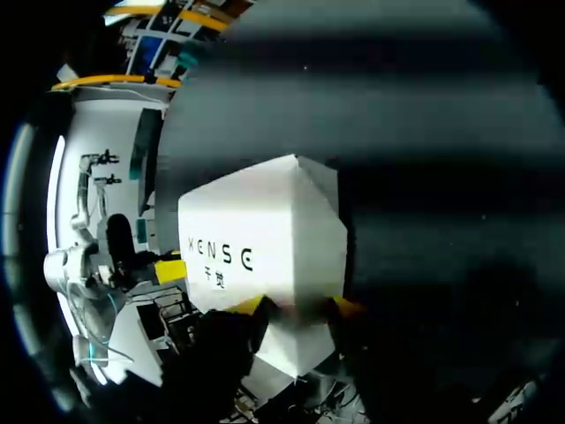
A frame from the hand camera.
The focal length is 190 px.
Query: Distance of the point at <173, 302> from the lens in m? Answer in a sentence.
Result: It's 1.816 metres away.
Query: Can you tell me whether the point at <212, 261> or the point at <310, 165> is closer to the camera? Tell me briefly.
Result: the point at <310, 165>
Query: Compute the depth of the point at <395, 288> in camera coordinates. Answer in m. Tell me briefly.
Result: Depth: 0.098 metres.
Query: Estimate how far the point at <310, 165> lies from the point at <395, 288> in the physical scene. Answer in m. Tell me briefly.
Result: About 0.090 metres apart.
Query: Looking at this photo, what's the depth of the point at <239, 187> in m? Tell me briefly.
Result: Somewhere near 0.119 metres.
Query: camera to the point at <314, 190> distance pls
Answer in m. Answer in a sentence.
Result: It's about 0.101 metres away.
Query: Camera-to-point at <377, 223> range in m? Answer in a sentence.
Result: The depth is 0.104 metres.
